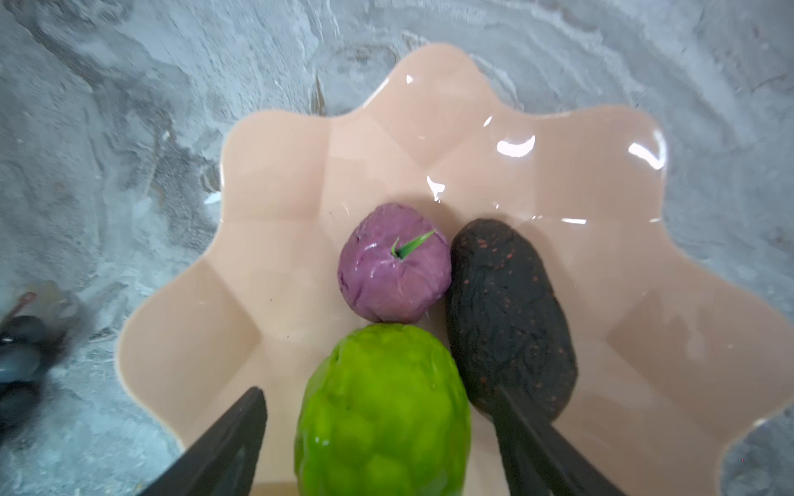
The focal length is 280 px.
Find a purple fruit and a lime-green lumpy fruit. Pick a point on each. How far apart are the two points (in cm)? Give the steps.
Purple fruit: at (395, 265), depth ~ 11.8 cm
Lime-green lumpy fruit: at (384, 422), depth ~ 8.6 cm
Difference in the image plane ~ 4.3 cm
Depth difference = 11.8 - 8.6 = 3.2 cm
Total distance = sqrt(difference in the image plane**2 + depth difference**2) = sqrt(4.3**2 + 3.2**2) = 5.4 cm
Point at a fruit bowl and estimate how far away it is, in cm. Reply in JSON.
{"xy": [685, 350], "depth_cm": 12.0}
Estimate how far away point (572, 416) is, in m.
0.14
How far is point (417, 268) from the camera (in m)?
0.12
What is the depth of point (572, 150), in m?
0.14
